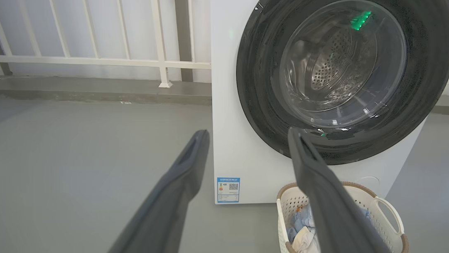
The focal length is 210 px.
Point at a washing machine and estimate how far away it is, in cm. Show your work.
Location: (340, 25)
Endpoints: (212, 78), (447, 78)
Apparent span = 447 − 212 = 235 px
Physical span ≈ 50.2 cm
Distance from the camera = focal length × physical span / apparent span = 210 × 50.2 / 235 = 44.9 cm
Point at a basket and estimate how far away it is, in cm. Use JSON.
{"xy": [293, 199], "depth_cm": 55.4}
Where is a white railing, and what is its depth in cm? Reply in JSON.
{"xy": [160, 63], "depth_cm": 113.3}
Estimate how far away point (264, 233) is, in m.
0.55
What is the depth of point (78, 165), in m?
0.73
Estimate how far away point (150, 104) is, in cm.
117.0
